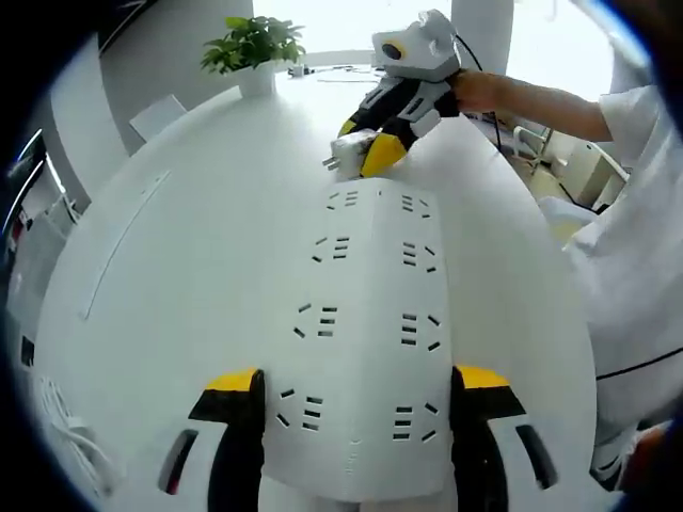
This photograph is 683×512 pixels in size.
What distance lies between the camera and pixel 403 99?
20.3 centimetres

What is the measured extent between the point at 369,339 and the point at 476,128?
44.8 centimetres

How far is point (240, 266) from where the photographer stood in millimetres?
164

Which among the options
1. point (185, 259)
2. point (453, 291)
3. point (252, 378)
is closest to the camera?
point (252, 378)

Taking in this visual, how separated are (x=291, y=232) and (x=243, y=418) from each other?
14.6 cm

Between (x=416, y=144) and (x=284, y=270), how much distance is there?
0.24 m

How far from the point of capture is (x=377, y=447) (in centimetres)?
7.4

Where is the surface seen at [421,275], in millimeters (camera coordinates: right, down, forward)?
(40, 5, 125)

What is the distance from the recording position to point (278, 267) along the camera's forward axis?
0.16 metres

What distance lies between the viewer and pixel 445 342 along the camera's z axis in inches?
4.13

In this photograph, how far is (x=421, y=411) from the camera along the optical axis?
0.274 feet

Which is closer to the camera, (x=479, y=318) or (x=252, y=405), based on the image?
(x=252, y=405)

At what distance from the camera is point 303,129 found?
0.31 metres

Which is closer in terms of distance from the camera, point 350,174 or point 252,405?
point 252,405

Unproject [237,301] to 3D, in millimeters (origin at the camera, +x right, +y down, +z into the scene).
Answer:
(-81, 25, 147)

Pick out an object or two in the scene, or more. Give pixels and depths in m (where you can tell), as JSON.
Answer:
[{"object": "potted plant", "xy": [254, 42]}, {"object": "white power strip", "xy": [368, 288], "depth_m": 0.118}, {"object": "chair", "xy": [160, 113]}, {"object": "white charger", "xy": [343, 160], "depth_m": 0.201}, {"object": "white desk", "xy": [181, 267], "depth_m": 0.166}]

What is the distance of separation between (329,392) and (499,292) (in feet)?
0.45

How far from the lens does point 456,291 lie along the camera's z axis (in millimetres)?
146
